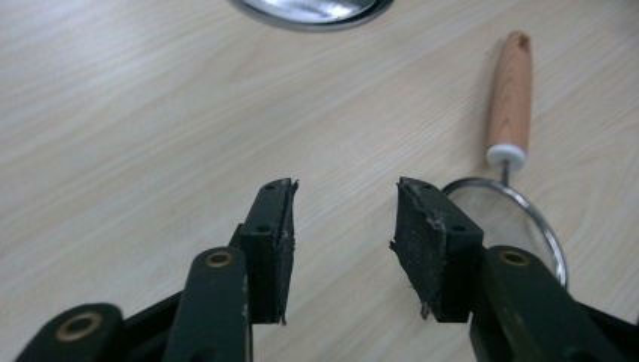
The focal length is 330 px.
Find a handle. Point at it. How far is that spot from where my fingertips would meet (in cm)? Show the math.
Where the fingertips would meet: at (347, 202), depth ≈ 11.4 cm
Handle: at (508, 125), depth ≈ 19.0 cm
Ahead = object depth - fingertip depth = 19.0 - 11.4 = 7.6 cm
Right of the fingertips ≈ 10.1 cm
Down from the fingertips ≈ -4.0 cm
Distance = √(ahead² + right² + down²) = √(7.6² + 10.1² + (-4.0)²) = 13.3 cm
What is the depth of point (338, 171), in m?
0.182
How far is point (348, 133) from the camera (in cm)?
18.9
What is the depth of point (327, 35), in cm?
21.9
